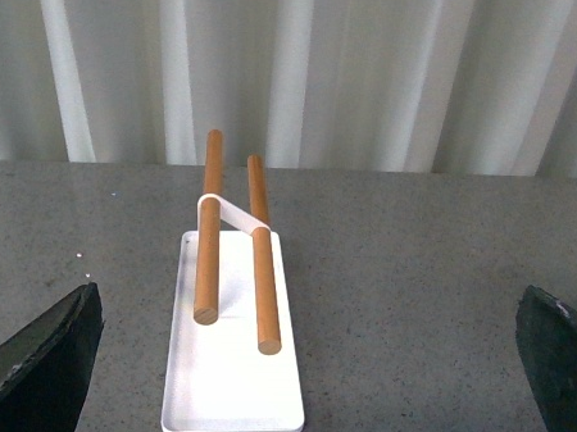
1. Depth estimate for the spot at (207, 4), please. Give it in centimeters.
59.1
2. Taking 30 cm as the threshold, is the spot at (359, 200) beyond it from the camera?
yes
3. Find the distance between the spot at (122, 426) and the camera. Give it in centimeters.
37.5
4. Please estimate how far the spot at (122, 426) lies from the spot at (207, 4). Give it in centimeters.
46.0
